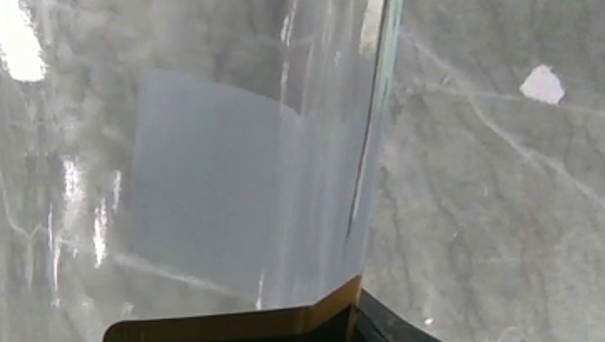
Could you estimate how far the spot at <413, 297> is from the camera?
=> ~20.7 cm
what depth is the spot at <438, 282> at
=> ~20.6 cm
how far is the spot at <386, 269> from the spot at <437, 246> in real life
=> ~1.5 cm
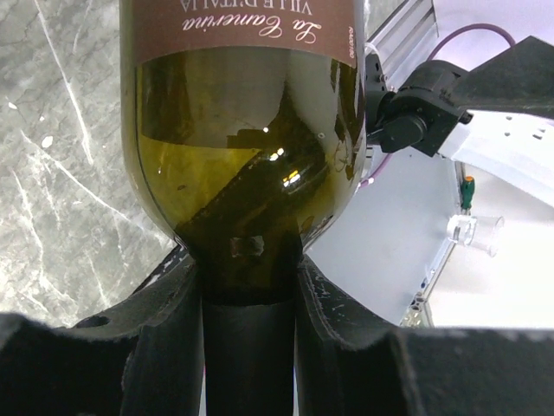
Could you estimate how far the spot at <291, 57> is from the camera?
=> ~8.5 cm
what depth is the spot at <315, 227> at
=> ~10.3 cm
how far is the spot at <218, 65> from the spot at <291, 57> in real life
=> ~1.6 cm
